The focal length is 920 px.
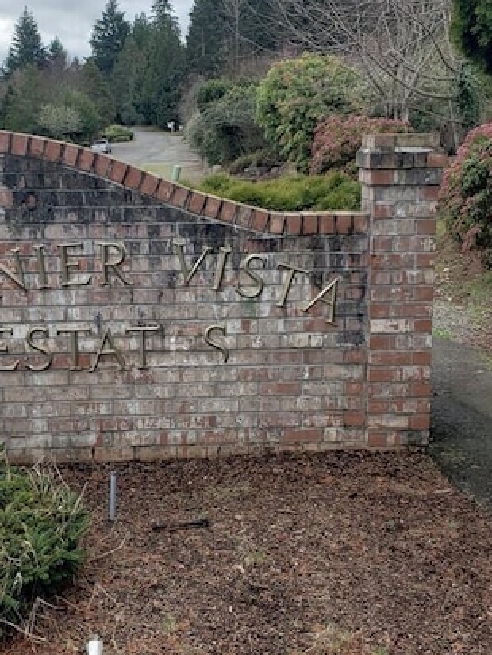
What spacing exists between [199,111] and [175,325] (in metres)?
20.5

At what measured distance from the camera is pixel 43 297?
18.0 ft

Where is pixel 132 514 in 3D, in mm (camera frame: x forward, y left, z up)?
(4866, 609, -1004)

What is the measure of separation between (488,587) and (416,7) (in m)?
11.6

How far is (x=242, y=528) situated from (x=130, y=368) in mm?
1409

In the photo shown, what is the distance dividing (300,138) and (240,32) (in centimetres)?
2244

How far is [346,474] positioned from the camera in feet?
18.1

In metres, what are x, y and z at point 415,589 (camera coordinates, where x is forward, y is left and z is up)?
(4.06, -0.75, -1.16)

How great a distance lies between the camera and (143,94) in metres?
45.5

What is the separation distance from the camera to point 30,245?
5423mm

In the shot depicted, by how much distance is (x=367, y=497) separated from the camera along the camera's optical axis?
516 cm

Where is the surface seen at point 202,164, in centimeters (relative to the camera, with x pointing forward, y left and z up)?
(2520, 120, 444)

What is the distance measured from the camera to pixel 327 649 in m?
3.51

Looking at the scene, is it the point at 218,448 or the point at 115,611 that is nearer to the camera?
the point at 115,611

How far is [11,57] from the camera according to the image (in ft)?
174

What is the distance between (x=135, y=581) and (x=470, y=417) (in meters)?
3.35

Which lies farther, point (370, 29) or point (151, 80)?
point (151, 80)

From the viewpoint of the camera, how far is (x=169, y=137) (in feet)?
133

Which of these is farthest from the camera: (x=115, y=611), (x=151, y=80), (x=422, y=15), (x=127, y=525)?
(x=151, y=80)

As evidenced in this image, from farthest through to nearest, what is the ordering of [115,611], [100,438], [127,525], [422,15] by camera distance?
[422,15] → [100,438] → [127,525] → [115,611]

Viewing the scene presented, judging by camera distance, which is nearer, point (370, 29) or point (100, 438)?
point (100, 438)

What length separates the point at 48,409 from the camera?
18.5 feet

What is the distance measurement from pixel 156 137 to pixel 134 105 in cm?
602
